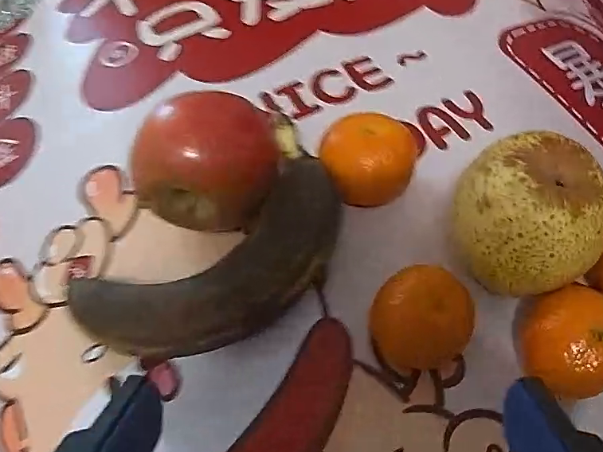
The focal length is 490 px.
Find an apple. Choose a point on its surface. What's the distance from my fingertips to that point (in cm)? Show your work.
Where the fingertips would meet: pixel (325, 380), depth ≈ 13.1 cm
Apple: pixel (203, 156), depth ≈ 18.4 cm
Ahead = object depth − fingertip depth = 18.4 − 13.1 = 5.3 cm
Right of the fingertips ≈ -4.8 cm
Down from the fingertips ≈ -7.2 cm
Total distance = √(ahead² + right² + down²) = √(5.3² + (-4.8)² + (-7.2)²) = 10.1 cm
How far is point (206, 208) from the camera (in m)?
0.196
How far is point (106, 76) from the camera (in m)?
0.295
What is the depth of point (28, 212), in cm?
24.2
